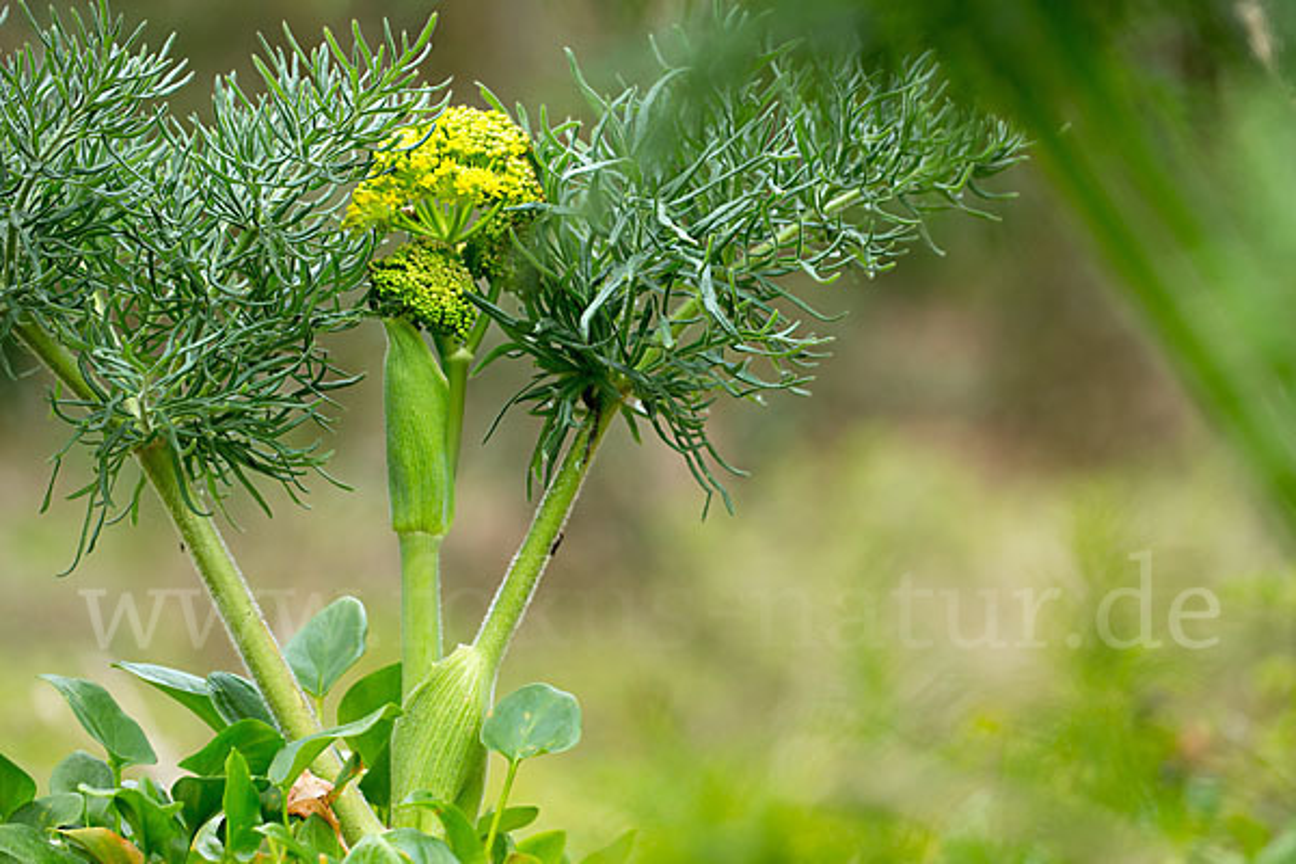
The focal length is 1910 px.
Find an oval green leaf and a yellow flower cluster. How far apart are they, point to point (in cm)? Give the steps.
Oval green leaf: pixel (104, 722), depth ≈ 52.4 cm
Yellow flower cluster: pixel (448, 171), depth ≈ 51.3 cm
Gap across the image ≈ 17.8 cm
Depth gap = 52.4 - 51.3 = 1.1 cm
Total distance = √(gap across the image² + depth gap²) = √(17.8² + 1.1²) = 17.8 cm
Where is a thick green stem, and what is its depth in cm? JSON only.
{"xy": [225, 595], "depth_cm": 51.3}
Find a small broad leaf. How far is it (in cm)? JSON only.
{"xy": [318, 746], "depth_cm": 48.1}
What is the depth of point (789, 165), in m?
0.519
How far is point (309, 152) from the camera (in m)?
0.500
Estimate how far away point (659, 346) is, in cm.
51.3
